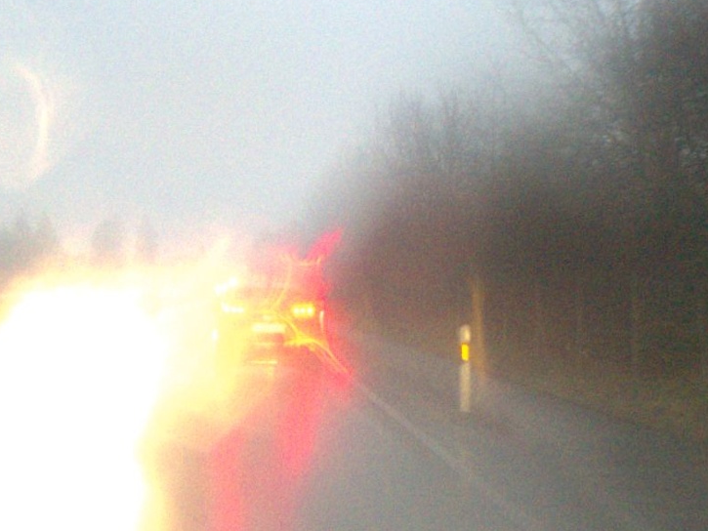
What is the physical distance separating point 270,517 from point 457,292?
5.72 m

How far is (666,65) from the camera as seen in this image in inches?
881

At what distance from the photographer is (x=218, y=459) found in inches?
956

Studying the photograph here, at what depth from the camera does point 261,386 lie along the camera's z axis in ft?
80.5

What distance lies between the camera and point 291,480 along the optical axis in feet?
79.9

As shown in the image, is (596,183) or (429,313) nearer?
(429,313)

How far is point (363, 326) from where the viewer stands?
80.6 ft

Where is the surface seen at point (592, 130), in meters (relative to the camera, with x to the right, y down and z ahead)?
(4.73, -2.57, 31.73)

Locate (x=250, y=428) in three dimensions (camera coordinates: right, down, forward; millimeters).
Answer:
(-1595, 2406, 24287)

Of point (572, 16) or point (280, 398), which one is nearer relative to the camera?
point (280, 398)

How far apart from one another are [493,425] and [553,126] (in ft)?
51.3

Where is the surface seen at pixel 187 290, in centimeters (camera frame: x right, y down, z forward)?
(-259, 36, 2430)

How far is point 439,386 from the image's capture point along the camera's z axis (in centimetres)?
2024

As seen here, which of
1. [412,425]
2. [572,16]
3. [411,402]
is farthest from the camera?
[572,16]

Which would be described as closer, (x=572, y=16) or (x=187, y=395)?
(x=187, y=395)

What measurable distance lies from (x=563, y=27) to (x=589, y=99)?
498 centimetres

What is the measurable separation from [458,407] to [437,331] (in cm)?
98

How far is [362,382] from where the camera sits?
24.7 m

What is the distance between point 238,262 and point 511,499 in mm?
13161

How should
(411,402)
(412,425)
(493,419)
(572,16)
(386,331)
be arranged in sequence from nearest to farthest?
(412,425) < (493,419) < (411,402) < (386,331) < (572,16)

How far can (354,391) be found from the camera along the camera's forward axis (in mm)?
24511

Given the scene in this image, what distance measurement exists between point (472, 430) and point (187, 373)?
19.4ft

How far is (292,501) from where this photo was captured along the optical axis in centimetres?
2425
